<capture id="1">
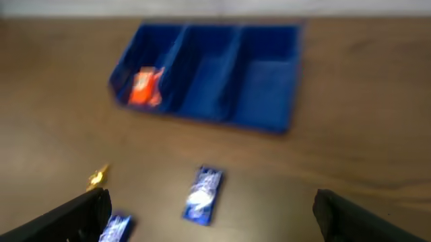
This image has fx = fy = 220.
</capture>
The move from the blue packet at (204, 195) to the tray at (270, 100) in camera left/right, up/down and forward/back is 4.3 inches right, 5.4 inches up and 2.8 inches forward.
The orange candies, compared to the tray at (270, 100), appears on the left side in the image.
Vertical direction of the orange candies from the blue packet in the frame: up
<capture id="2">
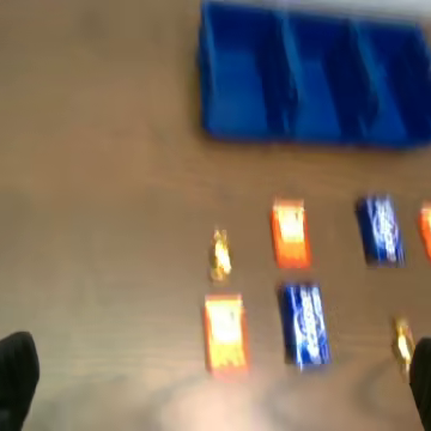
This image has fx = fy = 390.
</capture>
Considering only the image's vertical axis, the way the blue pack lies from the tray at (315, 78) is down.
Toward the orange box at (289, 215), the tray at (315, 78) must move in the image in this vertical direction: down.
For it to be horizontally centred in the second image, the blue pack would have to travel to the left.
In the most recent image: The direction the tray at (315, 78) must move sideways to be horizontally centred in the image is left.
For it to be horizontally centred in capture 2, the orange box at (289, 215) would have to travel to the left.
